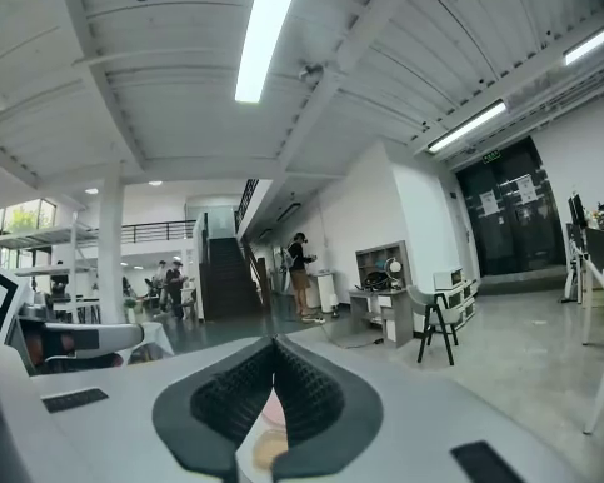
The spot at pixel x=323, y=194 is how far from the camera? 14.4 feet.
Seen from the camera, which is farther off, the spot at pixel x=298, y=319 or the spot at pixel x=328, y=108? The spot at pixel x=298, y=319.
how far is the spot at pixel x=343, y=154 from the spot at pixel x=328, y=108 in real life 4.1 feet.
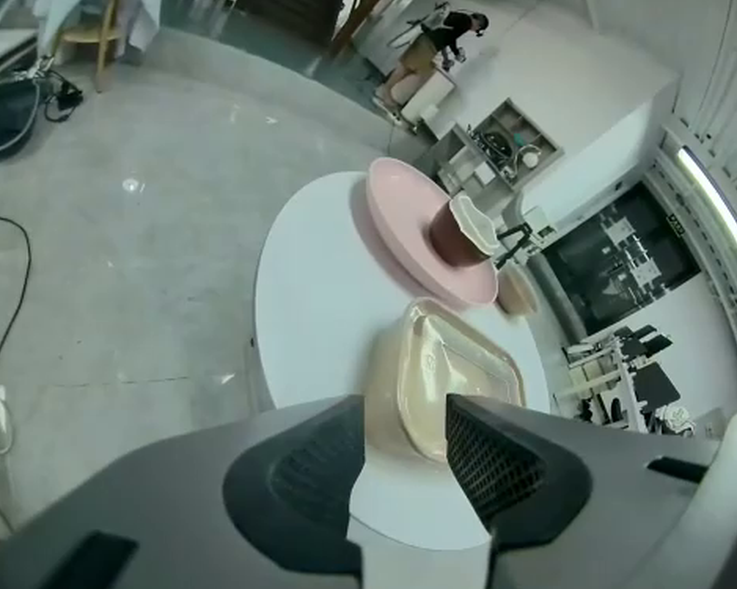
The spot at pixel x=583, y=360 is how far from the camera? 8.6 feet.
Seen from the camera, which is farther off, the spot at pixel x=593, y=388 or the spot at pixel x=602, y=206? The spot at pixel x=602, y=206.
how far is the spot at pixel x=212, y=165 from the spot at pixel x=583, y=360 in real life 15.1 feet.
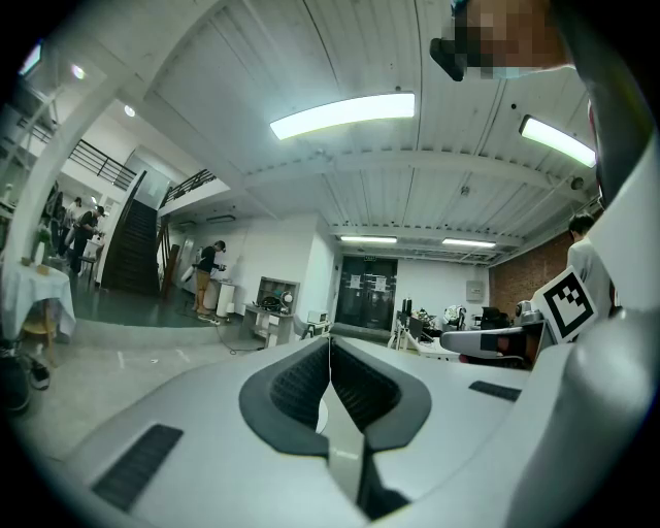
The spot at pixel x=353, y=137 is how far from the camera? 5.4 feet.
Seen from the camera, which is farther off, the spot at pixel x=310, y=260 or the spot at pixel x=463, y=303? The spot at pixel x=463, y=303.
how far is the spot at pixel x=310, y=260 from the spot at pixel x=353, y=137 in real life 7.8 feet.
